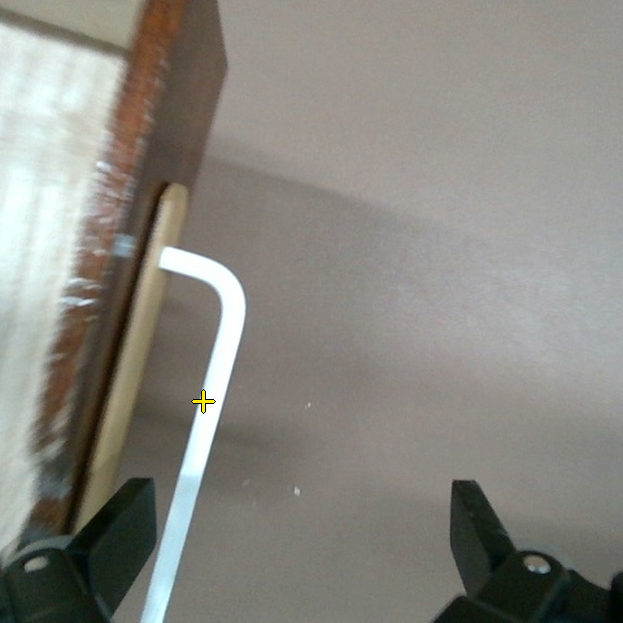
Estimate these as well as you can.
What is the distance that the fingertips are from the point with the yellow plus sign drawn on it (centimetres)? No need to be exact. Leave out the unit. 5
